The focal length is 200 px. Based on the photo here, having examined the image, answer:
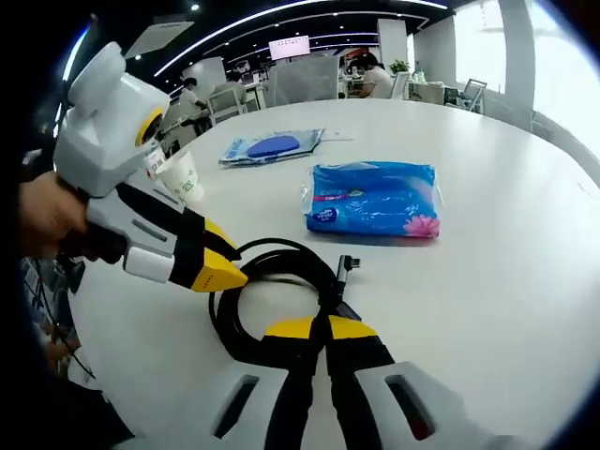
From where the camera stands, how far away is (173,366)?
0.393 ft

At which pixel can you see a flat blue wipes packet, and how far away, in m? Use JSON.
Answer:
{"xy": [272, 147], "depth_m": 0.382}

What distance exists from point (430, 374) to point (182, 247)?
0.19 meters

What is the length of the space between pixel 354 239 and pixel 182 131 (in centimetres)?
473.1

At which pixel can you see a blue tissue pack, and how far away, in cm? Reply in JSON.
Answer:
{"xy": [375, 198], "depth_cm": 19.6}

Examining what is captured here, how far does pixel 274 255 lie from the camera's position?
18.2 centimetres

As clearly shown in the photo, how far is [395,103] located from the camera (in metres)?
0.70

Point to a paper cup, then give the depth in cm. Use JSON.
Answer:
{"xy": [183, 178], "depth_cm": 26.4}

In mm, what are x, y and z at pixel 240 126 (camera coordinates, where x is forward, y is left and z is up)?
(703, 315, 430)

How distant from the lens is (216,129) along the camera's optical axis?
80.1 cm

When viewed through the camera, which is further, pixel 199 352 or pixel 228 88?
pixel 228 88

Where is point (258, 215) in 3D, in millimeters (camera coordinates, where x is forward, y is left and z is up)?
(253, 76, 19)

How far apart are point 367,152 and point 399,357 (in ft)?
1.08

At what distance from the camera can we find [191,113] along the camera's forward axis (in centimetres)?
256.9

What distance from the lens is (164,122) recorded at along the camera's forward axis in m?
3.24

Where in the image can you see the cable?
(281,258)

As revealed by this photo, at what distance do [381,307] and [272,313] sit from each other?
0.09m

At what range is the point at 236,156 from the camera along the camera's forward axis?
0.39 meters

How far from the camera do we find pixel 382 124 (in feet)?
1.53

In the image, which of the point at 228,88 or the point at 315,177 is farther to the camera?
the point at 228,88

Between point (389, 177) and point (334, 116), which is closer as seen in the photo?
point (389, 177)
